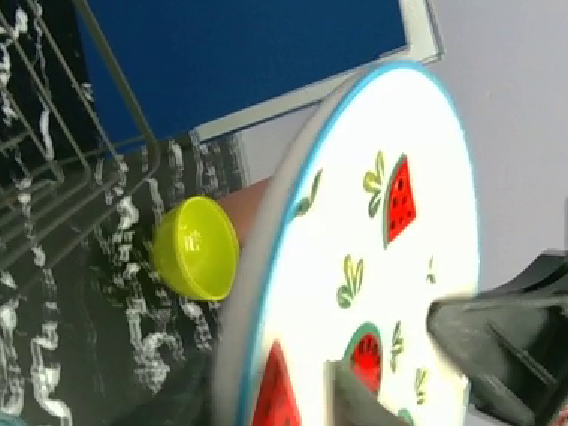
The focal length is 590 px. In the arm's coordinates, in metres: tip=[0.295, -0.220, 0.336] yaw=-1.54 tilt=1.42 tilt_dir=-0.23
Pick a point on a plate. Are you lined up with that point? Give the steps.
Plate: at (362, 235)
Spot straight below the gripper: (272, 365)
Error right in the picture ≈ 0.033 m
Error up in the picture ≈ 0.049 m
Picture right, in the arm's axes = (cos(yaw), sin(yaw)) = (cos(-1.54), sin(-1.54)) = (0.031, -1.000)
Picture up, in the arm's axes = (-sin(yaw), cos(yaw)) = (1.000, 0.031)
Move = error right · picture right + error up · picture up = 0.033 · (0.031, -1.000) + 0.049 · (1.000, 0.031) = (0.050, -0.031) m
New position = tip + move = (0.295, -0.220) + (0.050, -0.031) = (0.345, -0.251) m
Distance to move = √(0.050² + (-0.031)²) = 0.059 m
Lined up (within 0.02 m)? 0.059 ≥ 0.02, so no
